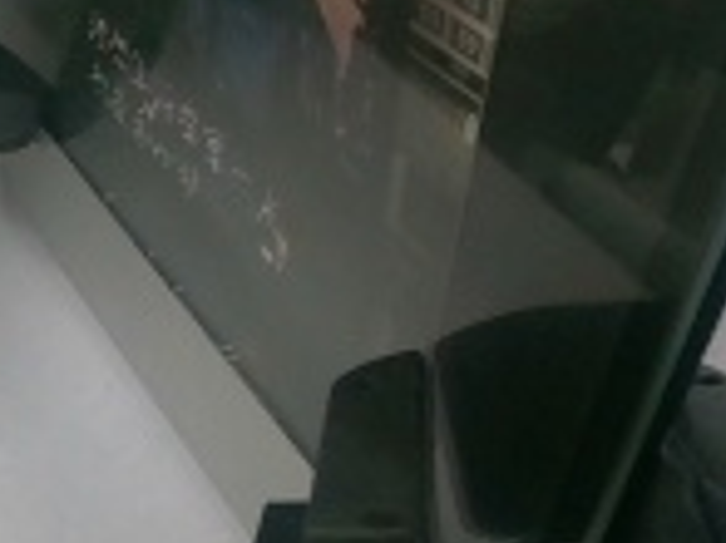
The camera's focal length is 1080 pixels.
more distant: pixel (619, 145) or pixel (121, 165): pixel (121, 165)
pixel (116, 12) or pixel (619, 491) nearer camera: pixel (619, 491)
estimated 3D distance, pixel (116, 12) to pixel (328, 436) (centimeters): 9
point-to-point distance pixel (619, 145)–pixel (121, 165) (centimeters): 11
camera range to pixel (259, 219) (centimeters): 12
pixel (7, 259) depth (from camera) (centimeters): 21
